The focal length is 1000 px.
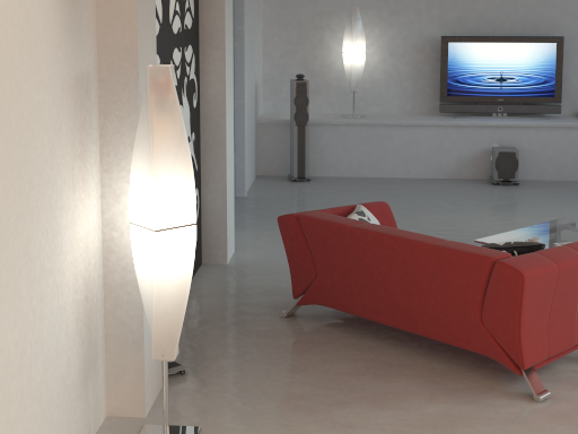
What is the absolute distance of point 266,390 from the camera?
17.8 ft

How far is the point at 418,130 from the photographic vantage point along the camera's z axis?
1115 cm

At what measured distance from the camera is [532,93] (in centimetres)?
1130

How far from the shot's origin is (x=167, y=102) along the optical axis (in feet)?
14.5

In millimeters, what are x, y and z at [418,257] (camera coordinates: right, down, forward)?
(715, 218, 5595)

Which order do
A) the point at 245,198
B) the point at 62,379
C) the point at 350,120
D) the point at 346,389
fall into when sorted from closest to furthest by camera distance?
the point at 62,379 → the point at 346,389 → the point at 245,198 → the point at 350,120

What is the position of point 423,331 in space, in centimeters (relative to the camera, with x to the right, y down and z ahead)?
(77, 65, 578)

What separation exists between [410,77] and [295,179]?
1.86m

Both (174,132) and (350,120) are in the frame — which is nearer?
(174,132)

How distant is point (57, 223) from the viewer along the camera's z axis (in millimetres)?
4198

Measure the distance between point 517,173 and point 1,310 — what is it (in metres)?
8.07

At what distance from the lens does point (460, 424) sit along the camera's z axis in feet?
16.5

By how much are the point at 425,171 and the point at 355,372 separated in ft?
19.2

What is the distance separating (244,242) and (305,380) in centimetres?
301

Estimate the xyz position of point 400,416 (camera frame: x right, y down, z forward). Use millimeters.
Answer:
(555, 991, 5126)

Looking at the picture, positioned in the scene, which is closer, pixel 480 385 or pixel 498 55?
pixel 480 385

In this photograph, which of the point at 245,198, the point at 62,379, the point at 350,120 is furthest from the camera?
the point at 350,120

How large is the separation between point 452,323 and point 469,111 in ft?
20.3

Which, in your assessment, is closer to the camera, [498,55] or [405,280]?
[405,280]

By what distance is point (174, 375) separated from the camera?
563 cm

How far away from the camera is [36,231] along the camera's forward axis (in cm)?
394

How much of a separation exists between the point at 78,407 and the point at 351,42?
24.1 feet

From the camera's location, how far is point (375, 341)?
616 centimetres
